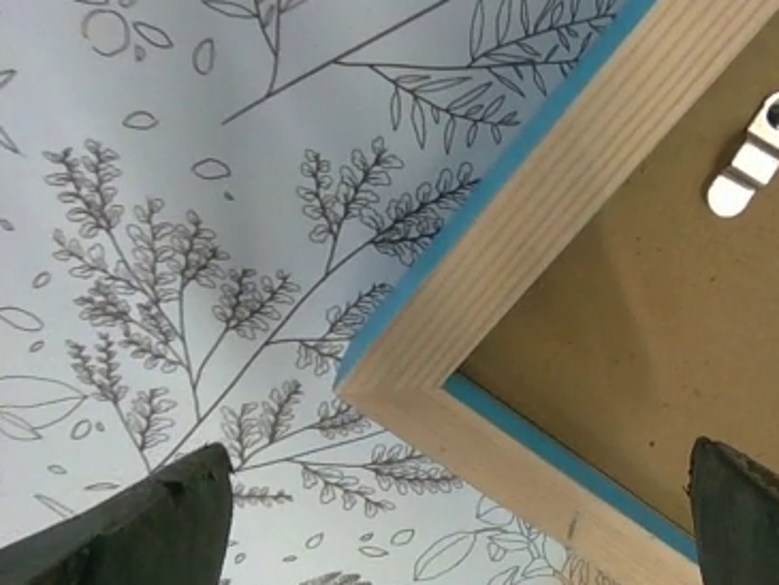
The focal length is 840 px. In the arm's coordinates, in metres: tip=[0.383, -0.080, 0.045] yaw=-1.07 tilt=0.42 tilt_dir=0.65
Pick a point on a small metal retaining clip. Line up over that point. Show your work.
Small metal retaining clip: pixel (752, 167)
Spot straight below the gripper: (463, 427)
Error right in the picture: about 0.049 m
Error up in the picture: about 0.050 m
Picture right, in the arm's axes = (cos(yaw), sin(yaw)) = (cos(-1.07), sin(-1.07)) = (0.480, -0.877)
Picture up, in the arm's axes = (-sin(yaw), cos(yaw)) = (0.877, 0.480)
Move = error right * picture right + error up * picture up = 0.049 * (0.480, -0.877) + 0.050 * (0.877, 0.480) = (0.067, -0.019) m
Goal = tip + move = (0.383, -0.080) + (0.067, -0.019) = (0.450, -0.099) m
Length of the move = sqrt(0.067^2 + (-0.019)^2) = 0.070 m
Lined up before moving (within 0.02 m)? 0.070 >= 0.02, so no
